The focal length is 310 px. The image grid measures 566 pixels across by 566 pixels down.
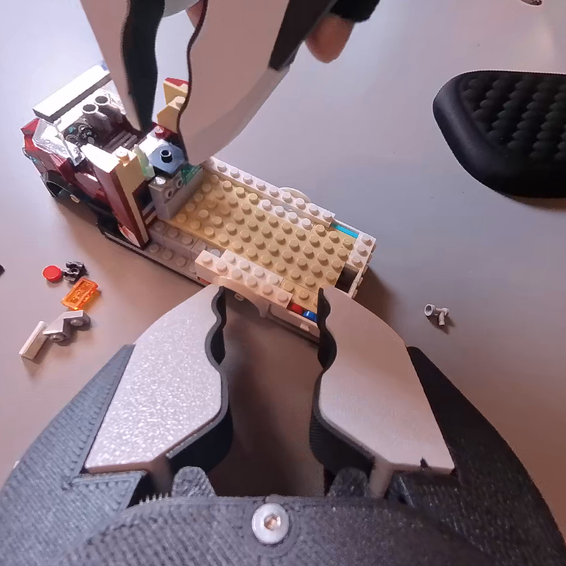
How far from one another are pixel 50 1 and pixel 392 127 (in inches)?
11.52

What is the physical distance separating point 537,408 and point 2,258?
0.938 ft

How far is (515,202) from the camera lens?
23.9cm

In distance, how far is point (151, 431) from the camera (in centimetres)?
6.4

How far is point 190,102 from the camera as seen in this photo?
10.8 centimetres

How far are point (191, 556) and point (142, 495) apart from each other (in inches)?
0.75

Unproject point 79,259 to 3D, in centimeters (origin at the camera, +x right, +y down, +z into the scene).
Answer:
(-10.7, -1.1, 16.1)

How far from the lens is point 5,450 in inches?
4.51

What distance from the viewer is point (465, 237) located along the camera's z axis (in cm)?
21.4

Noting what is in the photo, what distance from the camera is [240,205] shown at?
0.554ft

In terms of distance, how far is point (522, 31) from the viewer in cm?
37.9

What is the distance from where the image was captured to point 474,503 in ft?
0.18

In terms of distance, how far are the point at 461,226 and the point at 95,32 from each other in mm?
217

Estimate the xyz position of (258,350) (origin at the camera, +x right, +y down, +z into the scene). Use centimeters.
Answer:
(-1.3, 3.5, 15.3)

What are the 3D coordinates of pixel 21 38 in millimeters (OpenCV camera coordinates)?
(-193, -177, 240)

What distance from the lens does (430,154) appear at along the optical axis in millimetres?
250
